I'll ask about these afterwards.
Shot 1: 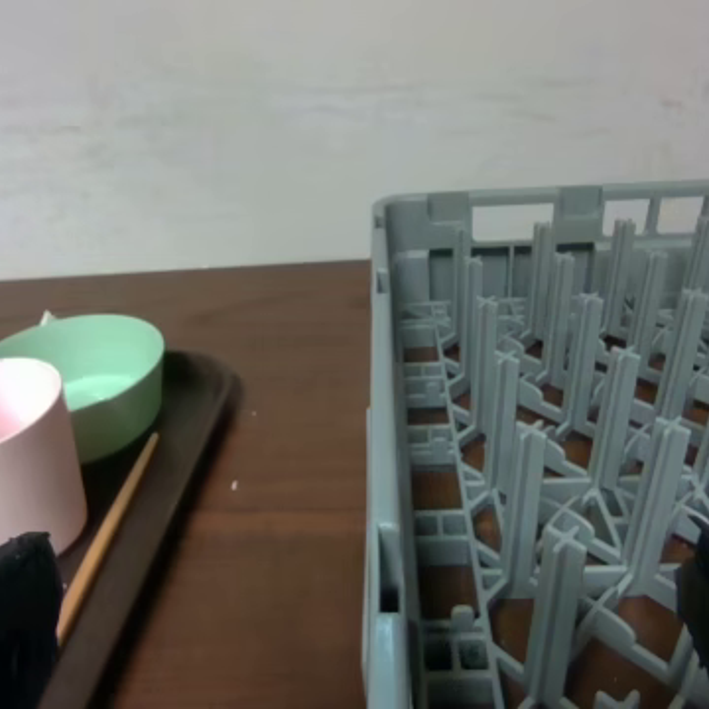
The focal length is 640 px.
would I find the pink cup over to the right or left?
Left.
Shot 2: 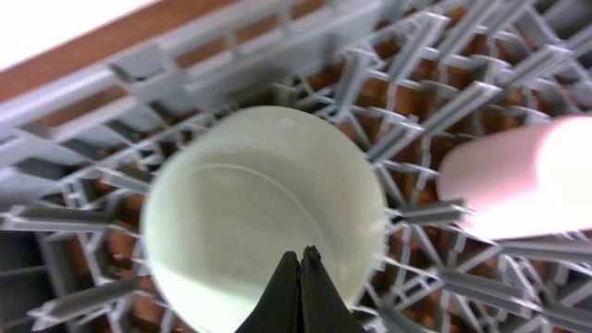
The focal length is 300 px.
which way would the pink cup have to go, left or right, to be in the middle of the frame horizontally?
Left.
